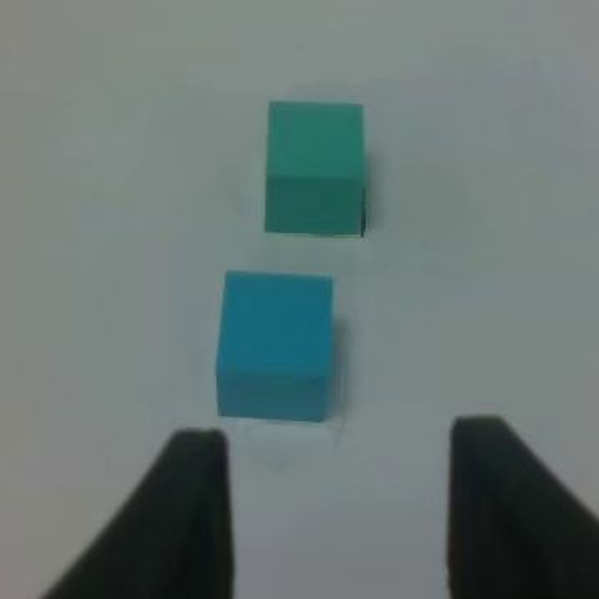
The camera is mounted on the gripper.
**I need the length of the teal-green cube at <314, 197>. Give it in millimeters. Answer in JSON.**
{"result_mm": 56}

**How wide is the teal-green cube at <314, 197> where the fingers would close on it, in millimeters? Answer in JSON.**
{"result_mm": 40}

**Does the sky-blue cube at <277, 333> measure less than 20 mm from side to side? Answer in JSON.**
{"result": false}

